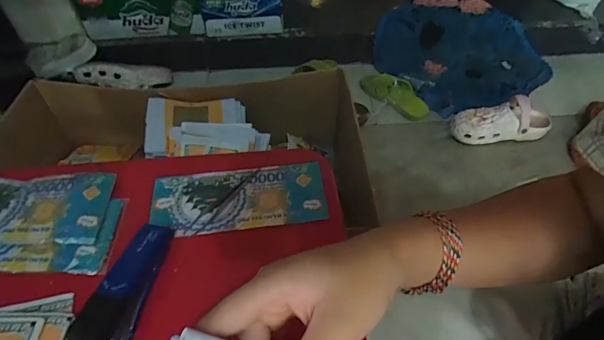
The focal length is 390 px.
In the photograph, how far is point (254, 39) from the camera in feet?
3.94

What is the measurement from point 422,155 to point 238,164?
77.5 cm

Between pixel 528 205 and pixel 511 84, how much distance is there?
3.552 feet

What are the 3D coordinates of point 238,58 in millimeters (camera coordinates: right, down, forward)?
(-201, -352, 1237)

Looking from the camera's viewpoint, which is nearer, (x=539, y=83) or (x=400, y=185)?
(x=400, y=185)

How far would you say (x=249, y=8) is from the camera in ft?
3.72

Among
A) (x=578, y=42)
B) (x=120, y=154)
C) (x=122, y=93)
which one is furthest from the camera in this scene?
(x=578, y=42)

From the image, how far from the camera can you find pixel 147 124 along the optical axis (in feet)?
2.62

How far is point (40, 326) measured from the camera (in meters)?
0.26

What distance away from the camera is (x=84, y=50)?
1153mm

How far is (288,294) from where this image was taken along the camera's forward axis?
20.9 cm

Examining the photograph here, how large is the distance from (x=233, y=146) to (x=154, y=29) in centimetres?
70.1

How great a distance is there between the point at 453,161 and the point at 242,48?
0.71 meters

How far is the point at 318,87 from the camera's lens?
0.86m

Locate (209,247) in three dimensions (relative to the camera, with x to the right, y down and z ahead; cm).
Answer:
(-7.1, 5.9, 30.0)

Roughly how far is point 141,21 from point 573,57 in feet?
4.31

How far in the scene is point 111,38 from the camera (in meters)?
1.19

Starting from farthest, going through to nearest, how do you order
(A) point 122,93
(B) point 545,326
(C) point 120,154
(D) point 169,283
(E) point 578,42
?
(E) point 578,42 > (C) point 120,154 > (A) point 122,93 > (B) point 545,326 > (D) point 169,283

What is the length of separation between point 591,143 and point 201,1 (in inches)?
41.64

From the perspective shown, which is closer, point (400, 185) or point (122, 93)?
point (122, 93)

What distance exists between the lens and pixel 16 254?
0.972ft

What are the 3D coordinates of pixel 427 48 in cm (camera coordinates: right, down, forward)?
(39.4, -37.8, 122.2)

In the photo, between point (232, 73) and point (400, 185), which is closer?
point (400, 185)
